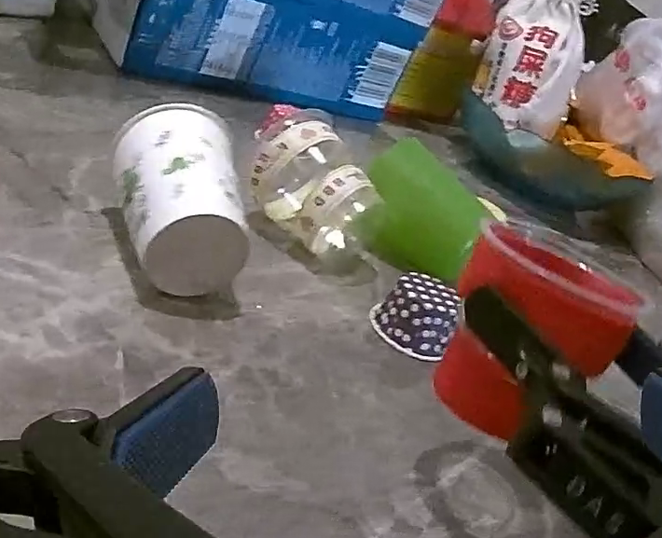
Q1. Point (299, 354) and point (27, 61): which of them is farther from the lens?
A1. point (27, 61)

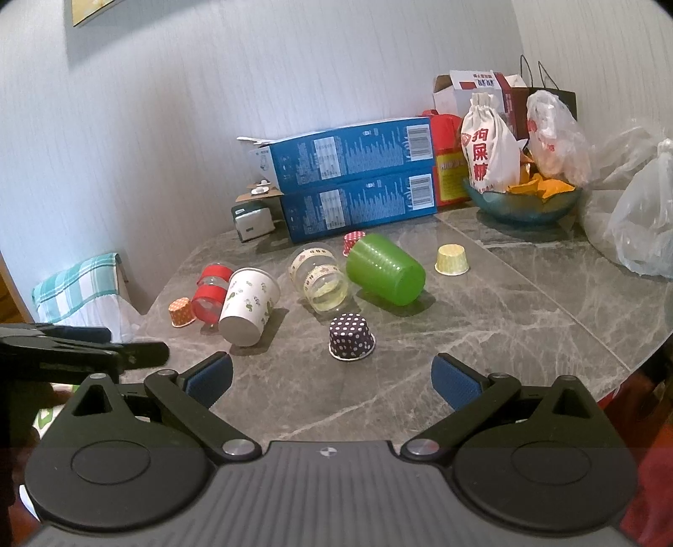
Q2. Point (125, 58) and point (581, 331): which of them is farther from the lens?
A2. point (125, 58)

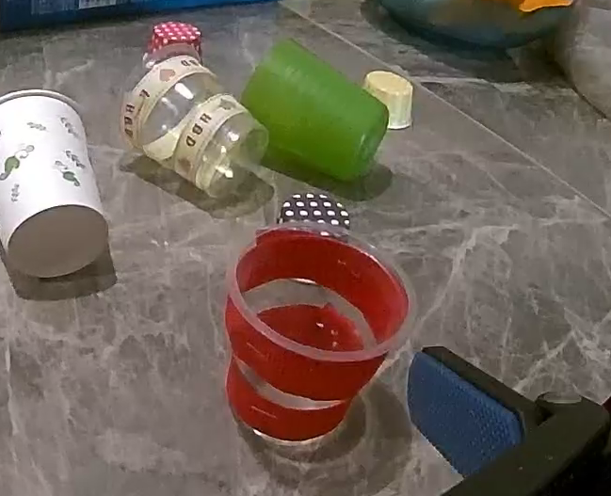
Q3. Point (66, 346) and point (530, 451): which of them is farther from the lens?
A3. point (66, 346)

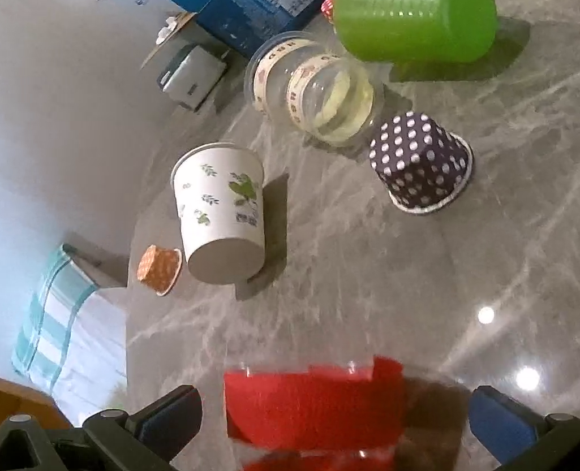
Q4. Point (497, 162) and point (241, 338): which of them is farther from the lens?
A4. point (241, 338)

